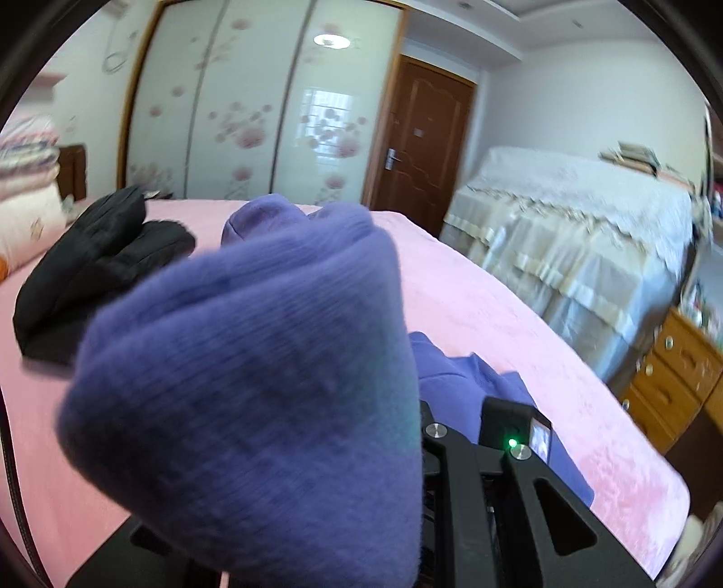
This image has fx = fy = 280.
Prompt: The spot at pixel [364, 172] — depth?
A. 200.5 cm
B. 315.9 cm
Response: A

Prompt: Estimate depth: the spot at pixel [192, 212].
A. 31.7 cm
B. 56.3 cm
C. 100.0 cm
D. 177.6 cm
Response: C

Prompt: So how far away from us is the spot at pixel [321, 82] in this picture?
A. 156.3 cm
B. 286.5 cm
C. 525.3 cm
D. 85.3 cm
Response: A

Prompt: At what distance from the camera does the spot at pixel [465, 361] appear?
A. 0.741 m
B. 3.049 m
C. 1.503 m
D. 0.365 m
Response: D

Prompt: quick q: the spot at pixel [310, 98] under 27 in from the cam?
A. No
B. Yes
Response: A

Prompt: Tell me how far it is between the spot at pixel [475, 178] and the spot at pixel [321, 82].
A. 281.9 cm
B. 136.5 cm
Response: B

